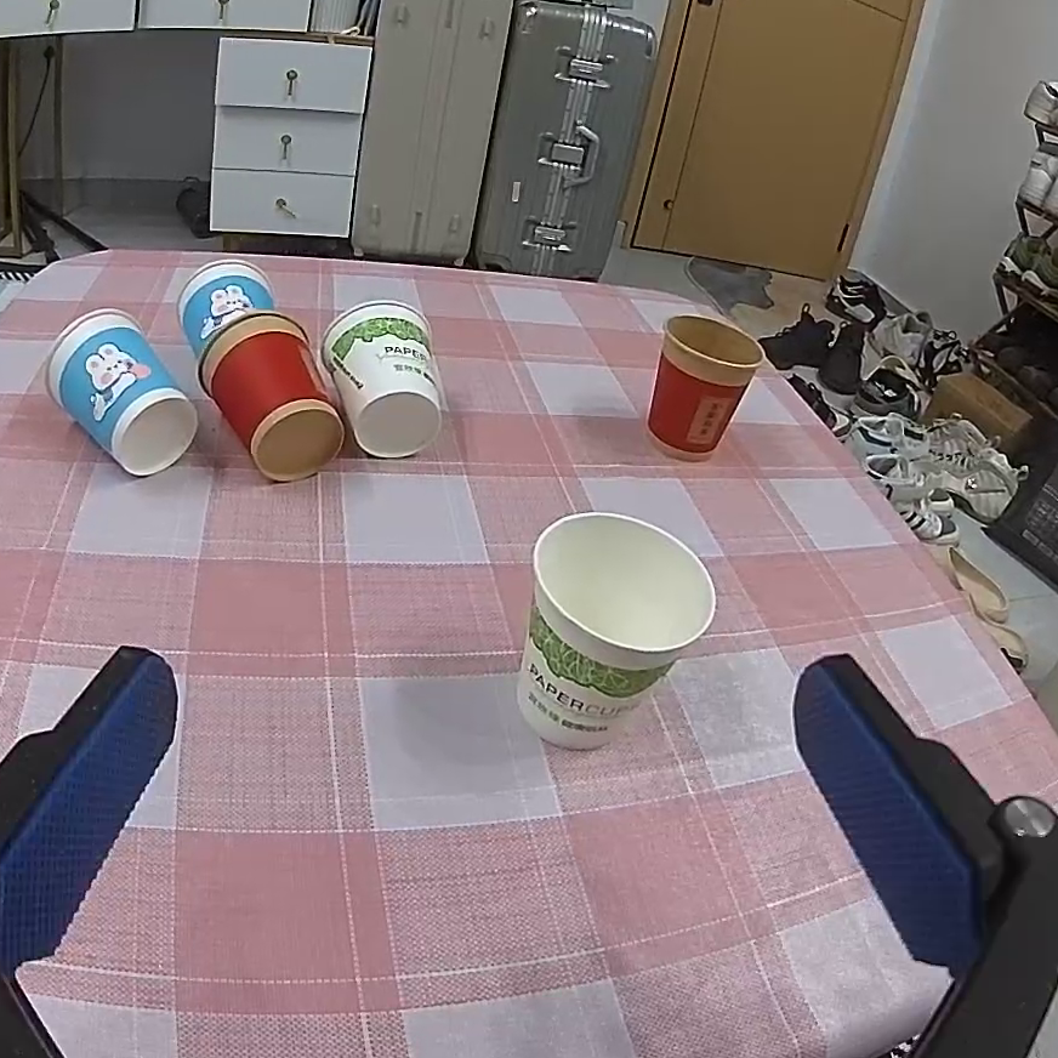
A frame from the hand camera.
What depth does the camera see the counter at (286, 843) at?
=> 0.248 metres
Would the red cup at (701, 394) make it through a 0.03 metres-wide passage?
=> no
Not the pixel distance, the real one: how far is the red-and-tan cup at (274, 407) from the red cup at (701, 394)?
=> 0.274 metres
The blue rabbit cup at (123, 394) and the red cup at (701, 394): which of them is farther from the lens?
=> the red cup
